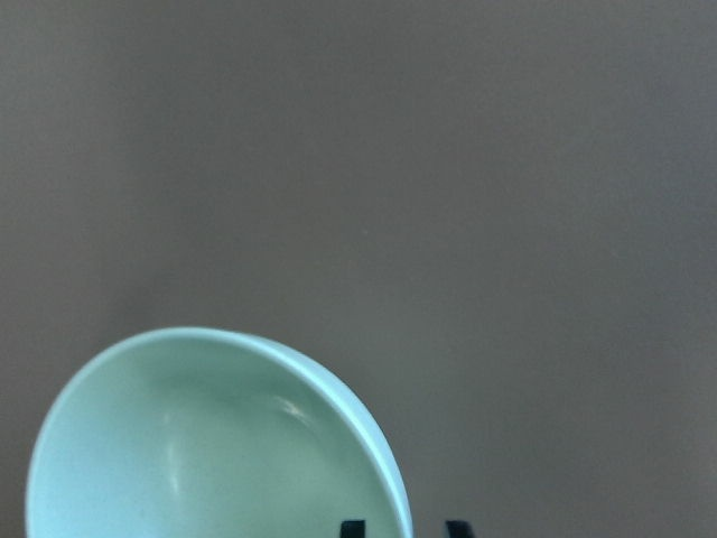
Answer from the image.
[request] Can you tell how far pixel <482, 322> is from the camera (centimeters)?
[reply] Approximately 18.7 centimetres.
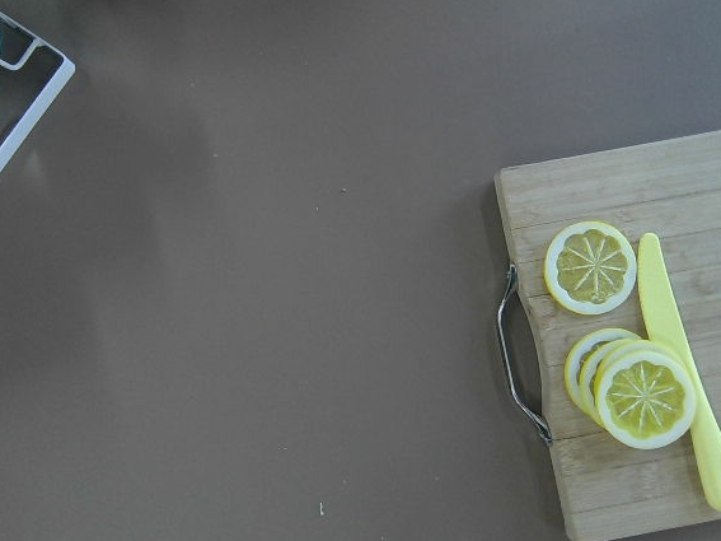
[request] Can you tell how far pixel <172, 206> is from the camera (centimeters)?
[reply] Approximately 39.3 centimetres.
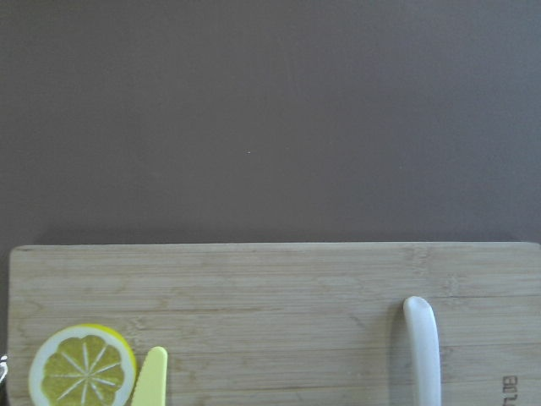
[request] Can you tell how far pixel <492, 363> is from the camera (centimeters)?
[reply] Approximately 24.9 centimetres.
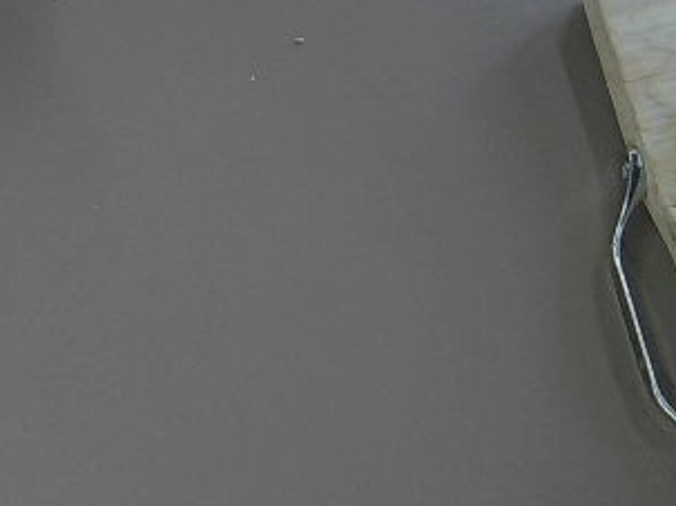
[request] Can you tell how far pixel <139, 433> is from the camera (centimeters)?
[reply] Approximately 34.8 centimetres.
